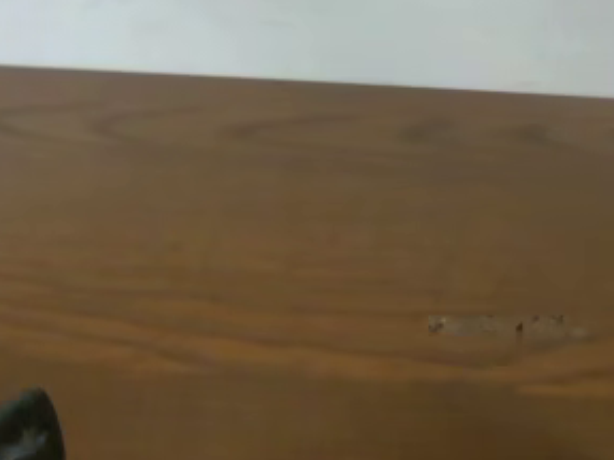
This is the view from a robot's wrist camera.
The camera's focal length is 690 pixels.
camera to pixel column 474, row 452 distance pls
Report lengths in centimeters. I'd estimate 29 centimeters.
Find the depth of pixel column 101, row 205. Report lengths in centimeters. About 45 centimeters from the camera.
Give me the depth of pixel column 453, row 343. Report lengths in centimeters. Its depth is about 34 centimeters.
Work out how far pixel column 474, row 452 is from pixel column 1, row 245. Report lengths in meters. Estimated: 0.29 meters.
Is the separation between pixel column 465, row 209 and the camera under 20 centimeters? nope
